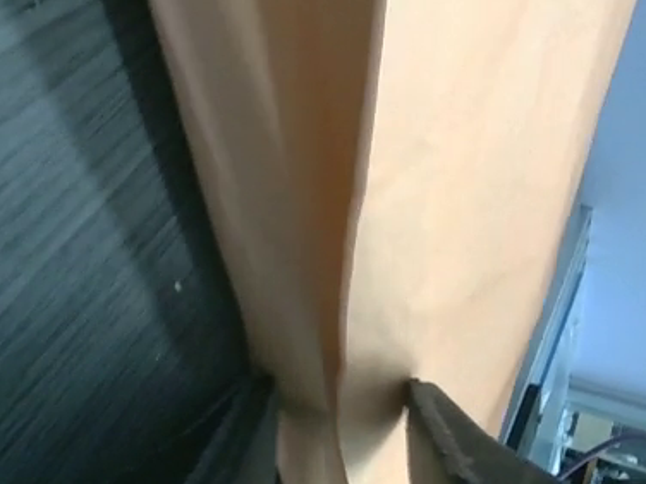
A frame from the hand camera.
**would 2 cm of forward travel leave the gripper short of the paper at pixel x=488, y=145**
yes

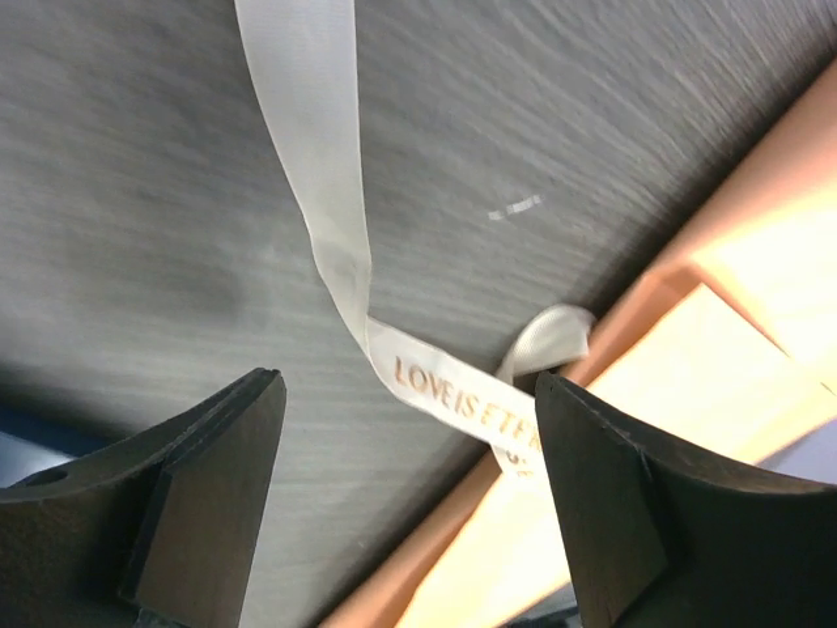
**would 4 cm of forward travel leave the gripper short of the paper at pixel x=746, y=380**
yes

